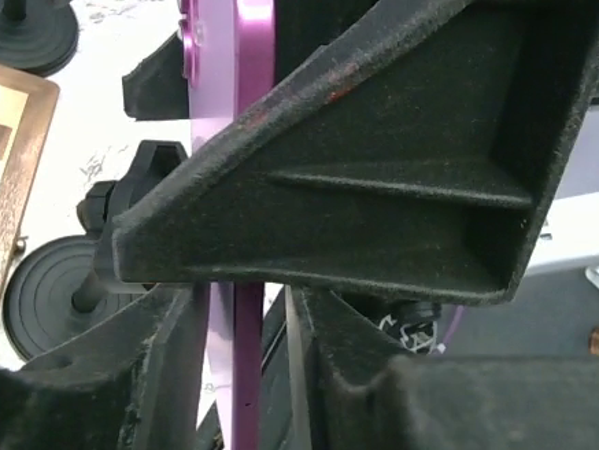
Depth difference? point (36,107) vs. point (344,88).

about 0.339 m

Is point (85,369) in front of point (198,346), as seen from the camera? (Y/N)

Y

I'd like to know which is nearer the camera: point (432,14) or point (34,185).

point (432,14)

What is the depth value of point (572,78)?

about 0.086 m

If you measured straight from point (572,78) to point (432,14) with a ruler, what would you get?

about 0.026 m

